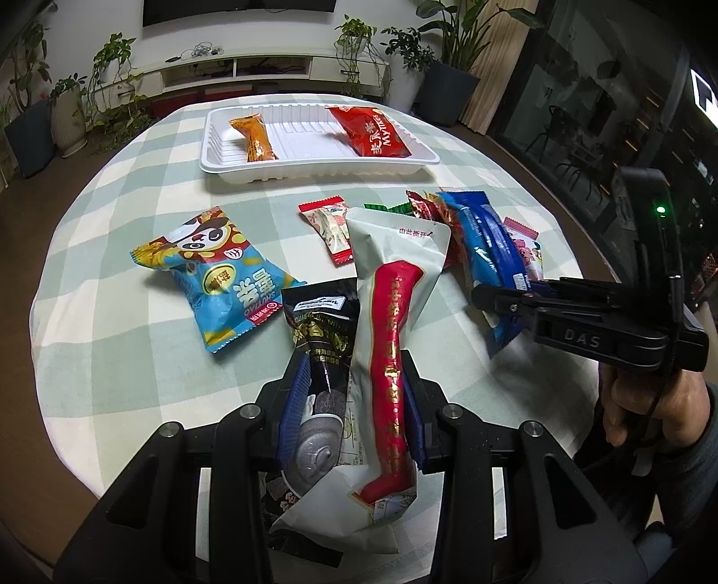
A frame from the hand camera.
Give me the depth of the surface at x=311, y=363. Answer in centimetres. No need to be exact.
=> approximately 11 centimetres
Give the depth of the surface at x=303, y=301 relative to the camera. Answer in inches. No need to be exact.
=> approximately 5 inches
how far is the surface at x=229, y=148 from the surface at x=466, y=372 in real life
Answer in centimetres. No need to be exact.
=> approximately 34 centimetres
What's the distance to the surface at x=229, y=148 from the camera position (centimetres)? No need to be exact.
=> approximately 28 centimetres
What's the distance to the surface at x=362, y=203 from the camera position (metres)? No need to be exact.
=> approximately 0.25 metres
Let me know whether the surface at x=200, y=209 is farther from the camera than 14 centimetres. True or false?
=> true
